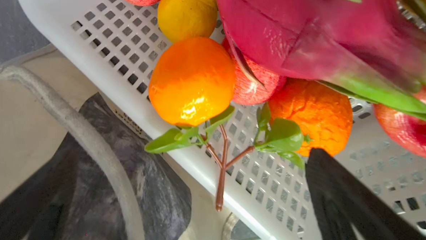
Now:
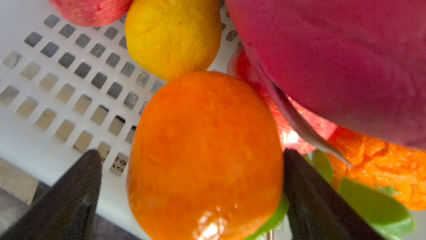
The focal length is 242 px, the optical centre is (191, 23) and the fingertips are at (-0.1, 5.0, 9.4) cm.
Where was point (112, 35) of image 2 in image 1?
[147, 14]
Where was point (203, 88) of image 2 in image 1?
[197, 42]
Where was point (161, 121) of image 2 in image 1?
[172, 55]
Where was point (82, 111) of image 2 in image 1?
[125, 54]
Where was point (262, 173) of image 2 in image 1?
[219, 82]
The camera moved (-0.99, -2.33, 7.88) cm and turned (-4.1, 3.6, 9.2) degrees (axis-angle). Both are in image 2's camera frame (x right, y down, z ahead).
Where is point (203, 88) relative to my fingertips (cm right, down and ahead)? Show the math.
Same point in image 1: (197, 42)
Lens distortion: small
Corrected for the turn = (197, 42) rotated by (4.1, -3.6, -9.2) degrees = (183, 25)
Disparity in y = 25 - 88 = -63 px
Pixels from centre = 25 - 23 = 2 px
Depth = (focal length × move down - pixels from centre × move ahead) / disparity = (242 × (-2.33) - 2 × 7.88) / (-63) = (-563.86 - 15.76) / (-63) = -579.62 / (-63) = 9.2 cm
Right of the camera ≈ 0.5 cm
Down from the camera ≈ 2.3 cm
From the fingertips = (right, down, depth) - fingertips = (0.5, 2.3, 9.2) - (-0.1, 5.0, 9.4) = (0.6, -2.7, -0.2) cm
Would closing now pinch that exact spot? no
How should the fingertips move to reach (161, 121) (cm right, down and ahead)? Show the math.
Same point in image 1: (172, 55)
Lens distortion: small
Corrected for the turn = (172, 55) rotated by (4.1, -3.6, -9.2) degrees = (161, 42)
Disparity in y = 42 - 121 = -79 px
Pixels from centre = 42 - 23 = 19 px
Depth = (focal length × move down - pixels from centre × move ahead) / disparity = (242 × (-2.33) - 19 × 7.88) / (-79) = (-563.86 - 149.72) / (-79) = -713.58 / (-79) = 9.0 cm
Right of the camera ≈ -1.1 cm
Down from the camera ≈ 3.4 cm
From the fingertips = (right, down, depth) - fingertips = (-1.1, 3.4, 9.0) - (-0.1, 5.0, 9.4) = (-1.0, -1.6, -0.4) cm
Would closing now pinch that exact spot? maybe
